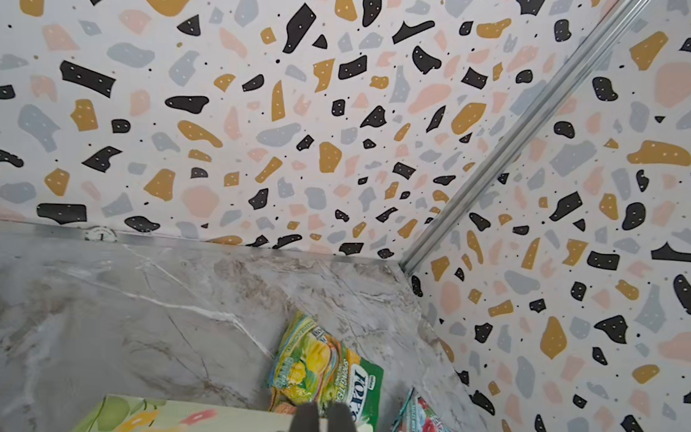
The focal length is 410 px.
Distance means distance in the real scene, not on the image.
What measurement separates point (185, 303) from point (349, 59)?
373mm

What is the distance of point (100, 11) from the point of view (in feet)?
1.262

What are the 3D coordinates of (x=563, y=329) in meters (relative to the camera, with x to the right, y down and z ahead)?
(0.354, 0.171, 0.698)

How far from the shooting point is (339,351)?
0.597 m

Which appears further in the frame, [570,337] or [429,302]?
[429,302]

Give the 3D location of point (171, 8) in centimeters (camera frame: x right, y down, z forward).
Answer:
(-18.1, -20.2, 41.0)

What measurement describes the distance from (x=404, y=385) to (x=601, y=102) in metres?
0.535

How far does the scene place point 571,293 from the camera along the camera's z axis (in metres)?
0.694

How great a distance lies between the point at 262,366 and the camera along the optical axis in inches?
21.62

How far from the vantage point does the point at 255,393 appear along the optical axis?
0.519 metres

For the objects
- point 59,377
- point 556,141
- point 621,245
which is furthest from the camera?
point 556,141

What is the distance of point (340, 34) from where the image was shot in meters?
0.507

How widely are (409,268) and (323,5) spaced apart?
58.7 centimetres

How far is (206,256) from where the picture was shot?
2.021 feet

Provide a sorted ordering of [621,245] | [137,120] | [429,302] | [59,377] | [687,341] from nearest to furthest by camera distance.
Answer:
1. [59,377]
2. [137,120]
3. [687,341]
4. [621,245]
5. [429,302]

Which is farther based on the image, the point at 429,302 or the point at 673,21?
the point at 429,302

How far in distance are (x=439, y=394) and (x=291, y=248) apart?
33.8cm

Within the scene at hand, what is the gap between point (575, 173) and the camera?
70.6 cm

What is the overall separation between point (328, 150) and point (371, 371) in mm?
316

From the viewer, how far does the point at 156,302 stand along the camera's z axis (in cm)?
52.1

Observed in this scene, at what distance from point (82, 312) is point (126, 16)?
307 millimetres

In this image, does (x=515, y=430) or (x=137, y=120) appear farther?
(x=515, y=430)

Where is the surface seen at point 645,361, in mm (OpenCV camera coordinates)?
(427, 192, 617)
